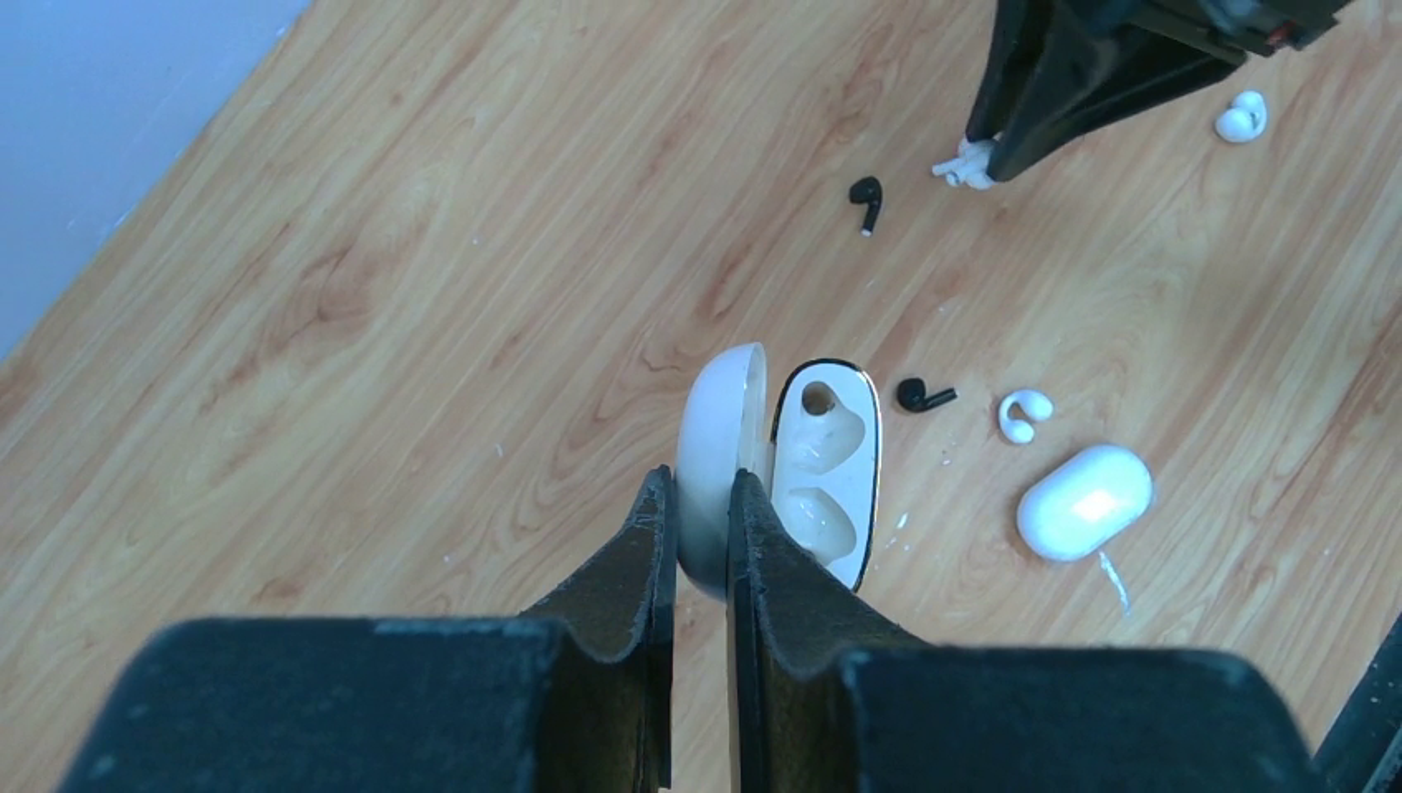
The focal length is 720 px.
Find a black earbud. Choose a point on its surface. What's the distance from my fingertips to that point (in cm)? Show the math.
Where the fingertips would meet: at (707, 487), depth ≈ 14.9 cm
Black earbud: at (913, 400), depth ≈ 36.9 cm
Forward = object depth - fingertip depth = 36.9 - 14.9 = 22.0 cm
Right of the fingertips ≈ 10.4 cm
Down from the fingertips ≈ -1.9 cm
Total distance = sqrt(forward^2 + right^2 + down^2) = sqrt(22.0^2 + 10.4^2 + (-1.9)^2) = 24.4 cm
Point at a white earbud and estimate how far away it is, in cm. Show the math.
Position in the image: (1239, 124)
Edges: (1224, 140), (1264, 100)
Apparent size = sqrt((1264 - 1224)^2 + (140 - 100)^2) = 57 px
Real size ≈ 2.9 cm
Distance from the camera = focal length * real size / apparent size = 720 * 2.9 / 57 = 36.6 cm
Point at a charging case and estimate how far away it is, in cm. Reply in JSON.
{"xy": [815, 463], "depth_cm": 15.2}
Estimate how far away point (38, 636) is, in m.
0.401
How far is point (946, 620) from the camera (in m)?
0.356
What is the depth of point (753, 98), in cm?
42.0
